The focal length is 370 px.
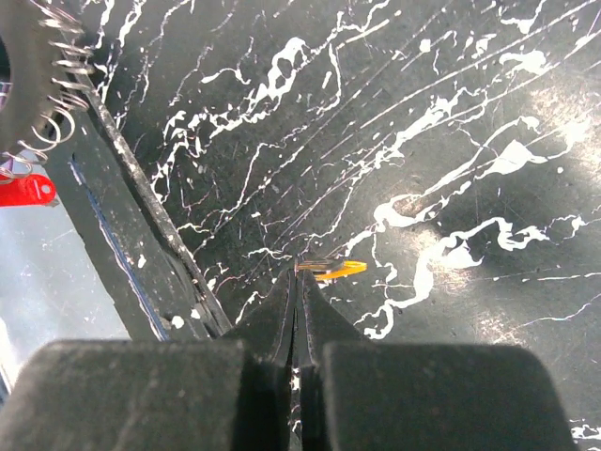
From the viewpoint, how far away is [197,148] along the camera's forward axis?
31.8 cm

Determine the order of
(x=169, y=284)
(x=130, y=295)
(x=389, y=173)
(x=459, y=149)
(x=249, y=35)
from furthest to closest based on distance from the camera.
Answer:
(x=130, y=295) → (x=169, y=284) → (x=249, y=35) → (x=389, y=173) → (x=459, y=149)

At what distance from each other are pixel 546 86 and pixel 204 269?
28.3 centimetres

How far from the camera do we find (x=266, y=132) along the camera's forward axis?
27.7cm

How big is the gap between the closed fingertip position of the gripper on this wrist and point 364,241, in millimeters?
109

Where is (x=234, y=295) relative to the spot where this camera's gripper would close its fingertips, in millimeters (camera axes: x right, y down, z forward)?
(-57, 38, 173)

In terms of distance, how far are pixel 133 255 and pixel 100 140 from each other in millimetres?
130

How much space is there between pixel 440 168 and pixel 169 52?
25.0 centimetres

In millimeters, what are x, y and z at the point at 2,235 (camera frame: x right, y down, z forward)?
(-475, 10, 579)

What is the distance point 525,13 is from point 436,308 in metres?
0.167

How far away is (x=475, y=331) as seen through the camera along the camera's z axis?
21.9 centimetres

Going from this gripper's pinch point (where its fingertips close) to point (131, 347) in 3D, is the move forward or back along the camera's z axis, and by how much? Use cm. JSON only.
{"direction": "back", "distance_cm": 11.6}

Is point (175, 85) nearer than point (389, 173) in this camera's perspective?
No

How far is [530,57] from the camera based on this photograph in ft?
0.604

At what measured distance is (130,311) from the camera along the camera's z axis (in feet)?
1.348

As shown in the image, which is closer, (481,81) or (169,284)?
(481,81)

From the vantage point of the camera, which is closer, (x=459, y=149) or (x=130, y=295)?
(x=459, y=149)

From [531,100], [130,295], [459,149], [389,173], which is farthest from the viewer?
[130,295]

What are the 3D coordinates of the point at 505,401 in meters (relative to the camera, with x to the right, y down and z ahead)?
(0.017, 0.014, 0.030)

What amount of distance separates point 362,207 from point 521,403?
8.61 inches

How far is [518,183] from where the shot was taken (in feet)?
0.641

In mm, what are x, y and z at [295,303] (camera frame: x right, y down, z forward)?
(-2, 21, 105)

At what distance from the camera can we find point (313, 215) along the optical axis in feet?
0.874

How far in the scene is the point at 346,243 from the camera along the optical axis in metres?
0.256

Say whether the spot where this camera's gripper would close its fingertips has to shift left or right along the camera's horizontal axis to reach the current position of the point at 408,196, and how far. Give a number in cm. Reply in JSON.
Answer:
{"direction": "right", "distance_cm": 6.8}

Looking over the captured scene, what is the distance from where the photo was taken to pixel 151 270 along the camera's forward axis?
0.385m

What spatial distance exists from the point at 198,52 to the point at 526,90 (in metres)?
0.241
